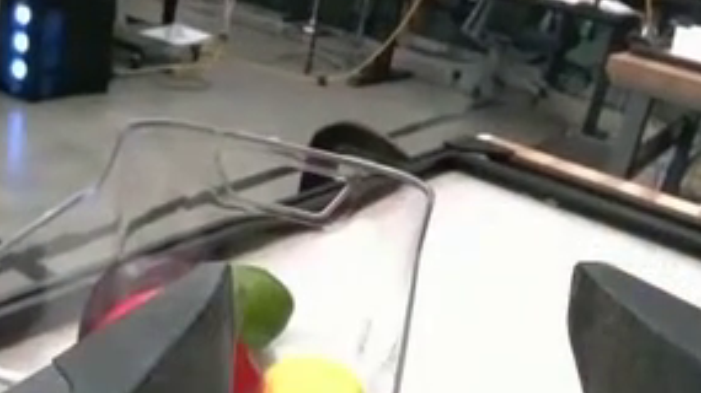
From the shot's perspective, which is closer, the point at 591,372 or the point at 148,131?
the point at 591,372

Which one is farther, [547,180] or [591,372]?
[547,180]

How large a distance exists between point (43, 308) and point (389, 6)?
4108 mm

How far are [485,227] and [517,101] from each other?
3.722 m

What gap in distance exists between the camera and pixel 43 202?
2.373 meters

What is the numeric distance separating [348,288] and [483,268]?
0.126 meters

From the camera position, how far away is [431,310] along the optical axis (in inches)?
21.28

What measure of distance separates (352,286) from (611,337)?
46.2 cm

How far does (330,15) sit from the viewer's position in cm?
467.6

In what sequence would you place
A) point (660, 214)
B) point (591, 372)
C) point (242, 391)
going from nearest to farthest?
point (591, 372), point (242, 391), point (660, 214)

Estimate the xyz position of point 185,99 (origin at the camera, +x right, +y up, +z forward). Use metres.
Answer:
(-0.747, 0.441, 3.569)

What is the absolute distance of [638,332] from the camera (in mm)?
87

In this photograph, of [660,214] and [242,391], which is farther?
[660,214]

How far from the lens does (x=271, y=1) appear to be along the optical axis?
5023 mm

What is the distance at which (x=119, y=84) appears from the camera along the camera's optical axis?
143.89 inches

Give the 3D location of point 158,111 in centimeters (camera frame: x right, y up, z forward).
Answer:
(-81.8, 36.3, 335.8)

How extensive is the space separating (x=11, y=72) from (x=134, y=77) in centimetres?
68.4

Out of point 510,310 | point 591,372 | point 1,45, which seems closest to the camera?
point 591,372

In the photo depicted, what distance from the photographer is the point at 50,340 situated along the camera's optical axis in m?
0.422

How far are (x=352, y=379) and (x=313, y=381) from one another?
0.023 metres

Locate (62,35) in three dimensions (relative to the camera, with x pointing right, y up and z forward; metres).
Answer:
(-1.166, 0.652, 3.162)

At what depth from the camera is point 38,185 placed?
2.476 meters

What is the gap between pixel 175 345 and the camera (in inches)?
3.15
